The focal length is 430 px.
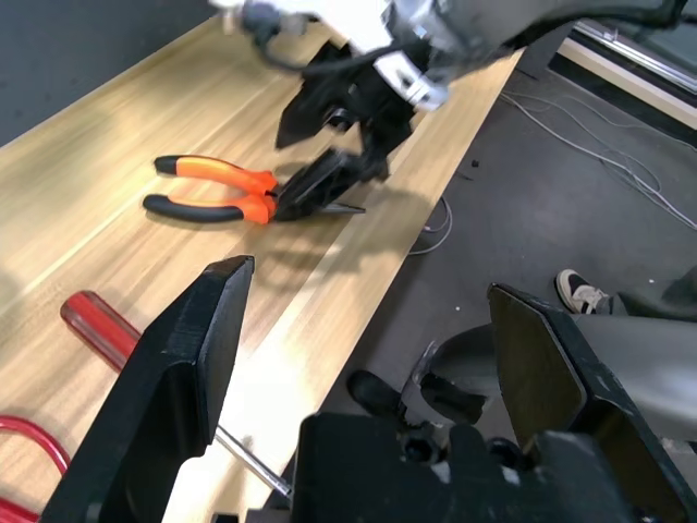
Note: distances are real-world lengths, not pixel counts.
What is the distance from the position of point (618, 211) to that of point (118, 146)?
152.9 cm

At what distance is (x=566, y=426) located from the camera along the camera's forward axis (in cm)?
8.2

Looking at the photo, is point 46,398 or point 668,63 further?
point 668,63

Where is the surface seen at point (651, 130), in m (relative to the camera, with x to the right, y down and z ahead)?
(1.211, -0.540, 1.629)

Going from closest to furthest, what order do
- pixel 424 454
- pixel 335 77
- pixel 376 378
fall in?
pixel 424 454, pixel 335 77, pixel 376 378

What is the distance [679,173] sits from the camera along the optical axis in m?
1.532

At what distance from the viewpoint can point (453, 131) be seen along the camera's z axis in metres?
0.423

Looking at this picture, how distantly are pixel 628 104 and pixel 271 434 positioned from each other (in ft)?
6.438

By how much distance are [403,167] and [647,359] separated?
25.2 cm

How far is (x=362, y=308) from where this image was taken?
0.993 feet

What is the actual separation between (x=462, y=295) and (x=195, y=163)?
904 millimetres

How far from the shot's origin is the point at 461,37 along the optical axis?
0.202m

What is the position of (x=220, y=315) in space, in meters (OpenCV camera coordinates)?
(-0.027, 0.010, 0.093)

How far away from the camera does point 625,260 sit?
129.0 cm

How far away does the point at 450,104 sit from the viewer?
44.9 centimetres

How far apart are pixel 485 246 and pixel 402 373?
467 millimetres

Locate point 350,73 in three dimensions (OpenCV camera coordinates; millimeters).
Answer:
(4, -103, 223)

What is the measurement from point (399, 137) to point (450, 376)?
14.64 inches

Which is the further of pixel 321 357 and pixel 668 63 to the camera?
pixel 668 63

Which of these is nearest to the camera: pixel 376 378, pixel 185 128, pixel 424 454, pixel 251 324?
pixel 424 454

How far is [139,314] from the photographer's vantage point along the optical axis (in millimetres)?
277

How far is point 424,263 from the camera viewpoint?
1.132m
